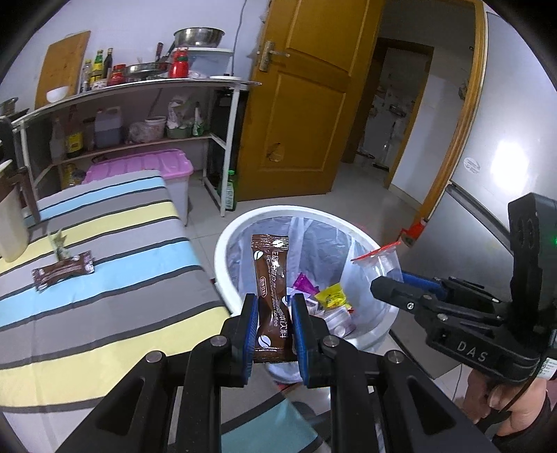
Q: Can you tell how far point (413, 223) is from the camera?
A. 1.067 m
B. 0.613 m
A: A
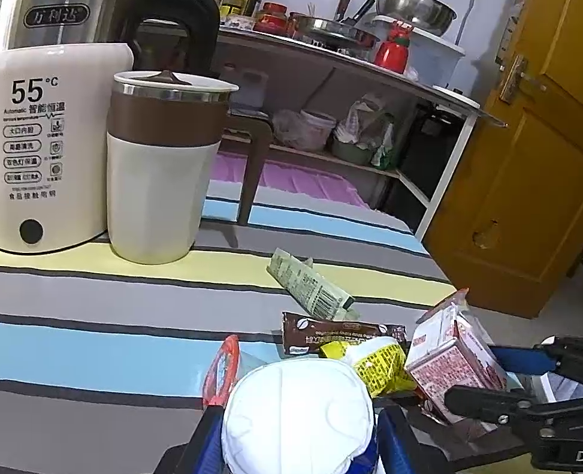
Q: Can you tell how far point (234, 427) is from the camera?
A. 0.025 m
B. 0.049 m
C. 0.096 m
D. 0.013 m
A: C
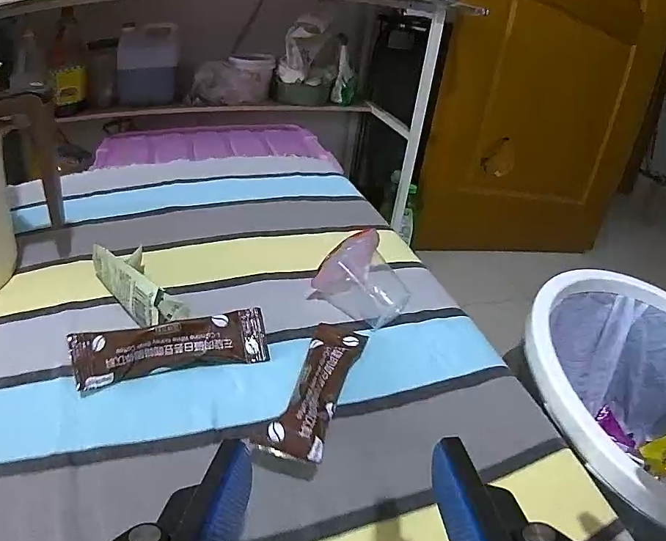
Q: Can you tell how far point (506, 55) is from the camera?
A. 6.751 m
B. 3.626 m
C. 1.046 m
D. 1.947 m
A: C
